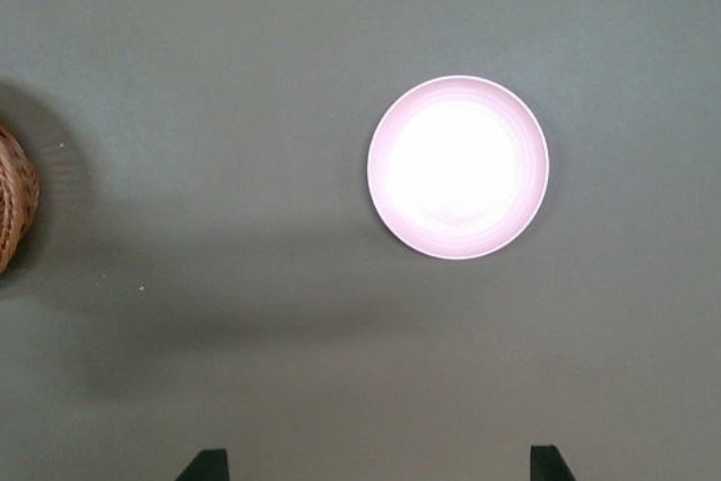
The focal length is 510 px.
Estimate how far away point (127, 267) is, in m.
0.610
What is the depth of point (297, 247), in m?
0.599
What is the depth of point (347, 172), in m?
0.578
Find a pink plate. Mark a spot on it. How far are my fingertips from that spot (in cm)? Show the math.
Where the fingertips would meet: pixel (380, 455), depth ≈ 16.4 cm
Pink plate: pixel (458, 153), depth ≈ 56.2 cm
Ahead = object depth - fingertip depth = 56.2 - 16.4 = 39.8 cm
Right of the fingertips ≈ 6.0 cm
Down from the fingertips ≈ -18.6 cm
Distance = sqrt(ahead^2 + right^2 + down^2) = sqrt(39.8^2 + 6.0^2 + (-18.6)^2) = 44.3 cm
